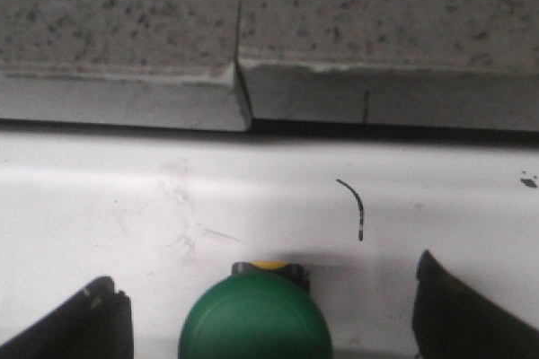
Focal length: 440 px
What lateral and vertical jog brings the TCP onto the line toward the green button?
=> 0.4cm left; 0.5cm down
